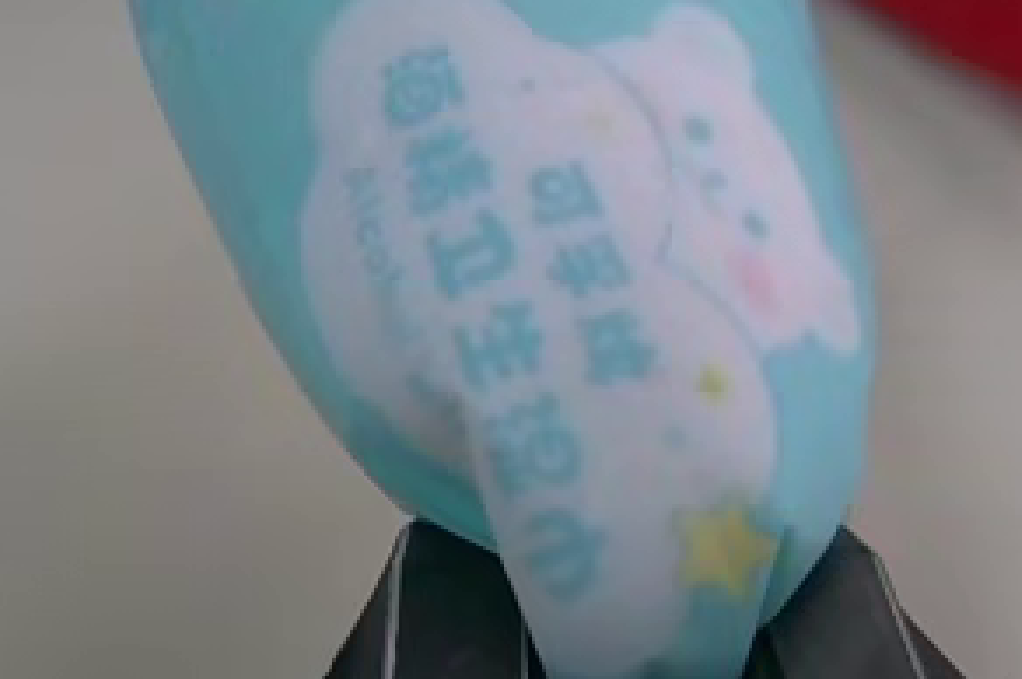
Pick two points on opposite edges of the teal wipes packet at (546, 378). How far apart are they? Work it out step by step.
True span: about 2.8 cm
Edge pixels: (357, 461), (858, 243)
Span in the image = sqrt((858 - 357)^2 + (461 - 243)^2) = 546 px
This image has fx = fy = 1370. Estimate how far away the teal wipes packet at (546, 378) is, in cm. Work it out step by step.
Depth = focal length * true span / span in the image = 1370 * 2.8 / 546 = 7.0 cm
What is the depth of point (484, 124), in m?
0.07
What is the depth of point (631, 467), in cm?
6.4
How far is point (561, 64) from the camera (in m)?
0.07
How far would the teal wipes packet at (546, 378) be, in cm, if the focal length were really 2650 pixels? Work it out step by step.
Depth = focal length * true span / span in the image = 2650 * 2.8 / 546 = 13.6 cm
